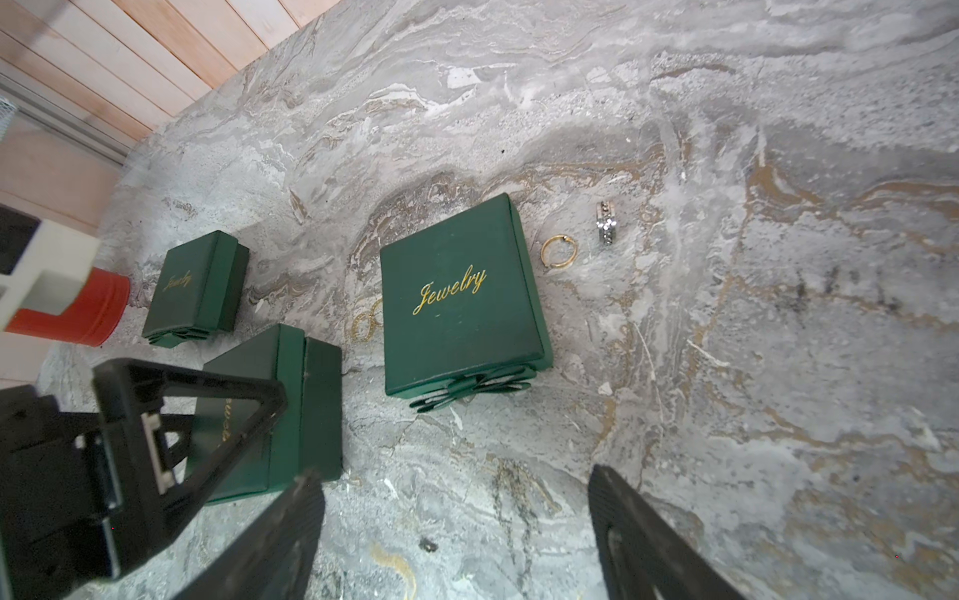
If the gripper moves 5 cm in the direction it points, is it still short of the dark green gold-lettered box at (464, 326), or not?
yes
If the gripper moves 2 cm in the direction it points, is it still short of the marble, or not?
yes
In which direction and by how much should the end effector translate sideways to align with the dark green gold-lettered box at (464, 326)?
right: 0.1 cm
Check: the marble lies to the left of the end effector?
no
